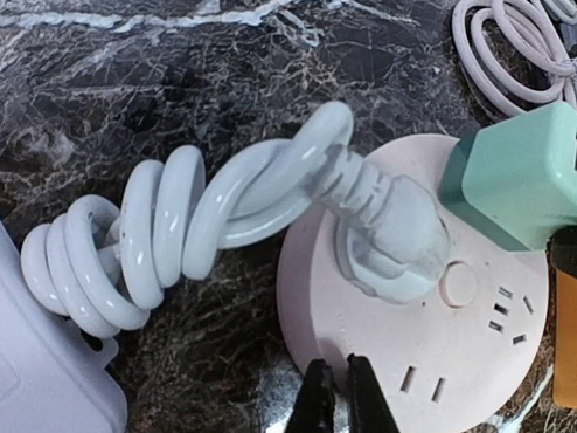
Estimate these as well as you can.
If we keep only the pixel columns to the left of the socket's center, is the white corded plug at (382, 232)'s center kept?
yes
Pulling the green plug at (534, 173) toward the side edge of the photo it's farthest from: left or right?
left
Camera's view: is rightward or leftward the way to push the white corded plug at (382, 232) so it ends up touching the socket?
rightward
